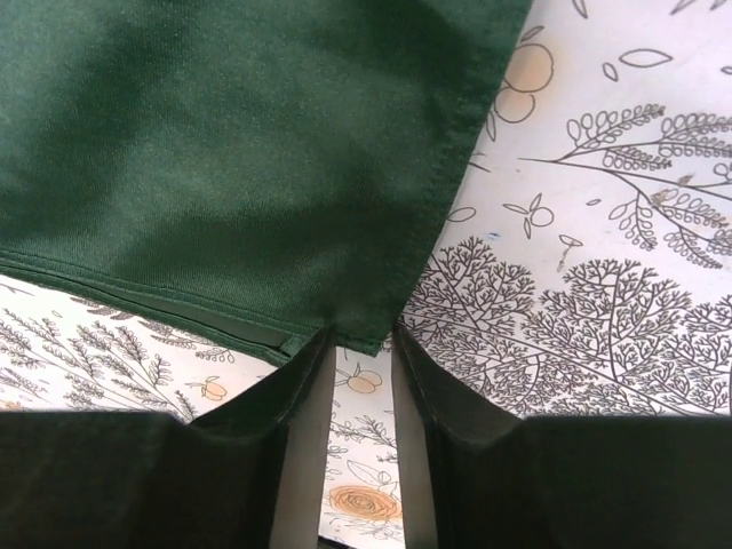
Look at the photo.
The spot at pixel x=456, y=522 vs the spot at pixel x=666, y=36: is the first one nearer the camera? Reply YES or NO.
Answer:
YES
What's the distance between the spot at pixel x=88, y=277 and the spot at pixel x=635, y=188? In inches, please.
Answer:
6.6
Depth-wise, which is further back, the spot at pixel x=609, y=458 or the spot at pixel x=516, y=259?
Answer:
spot at pixel x=516, y=259
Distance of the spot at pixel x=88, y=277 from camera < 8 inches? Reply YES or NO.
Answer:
YES
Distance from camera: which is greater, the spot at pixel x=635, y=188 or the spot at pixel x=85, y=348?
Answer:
spot at pixel x=85, y=348
